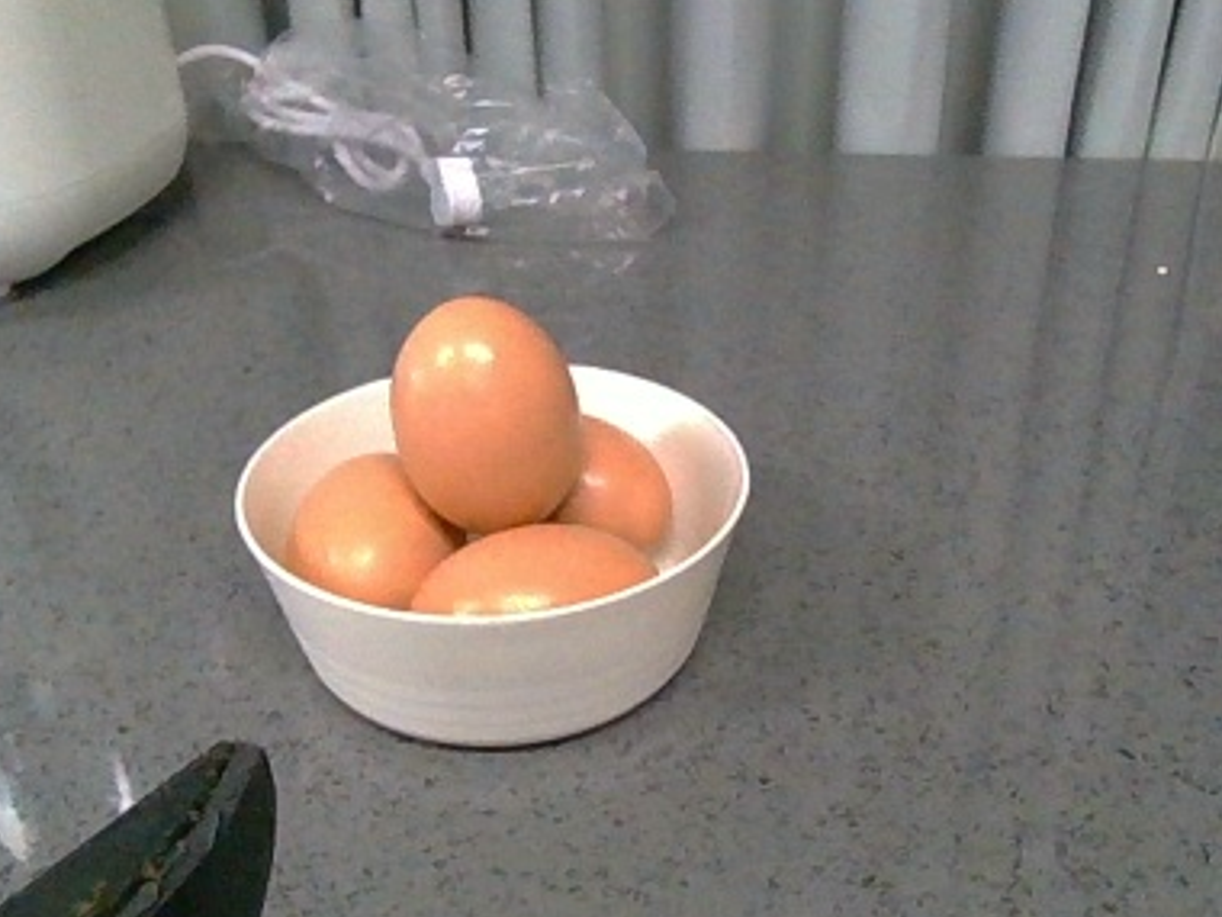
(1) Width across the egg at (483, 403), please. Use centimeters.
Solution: About 4.1 cm.
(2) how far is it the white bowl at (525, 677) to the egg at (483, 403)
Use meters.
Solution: 0.060 m
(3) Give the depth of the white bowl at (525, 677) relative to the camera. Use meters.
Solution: Approximately 0.266 m.
